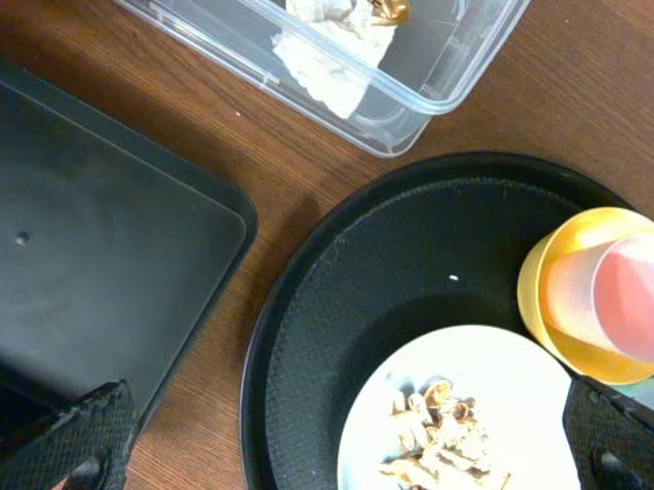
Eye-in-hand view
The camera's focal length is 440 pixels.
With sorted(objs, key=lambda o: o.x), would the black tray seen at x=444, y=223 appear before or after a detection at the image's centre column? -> After.
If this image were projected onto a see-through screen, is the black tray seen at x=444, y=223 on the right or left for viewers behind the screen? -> Left.
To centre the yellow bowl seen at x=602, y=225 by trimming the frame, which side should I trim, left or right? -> Left.
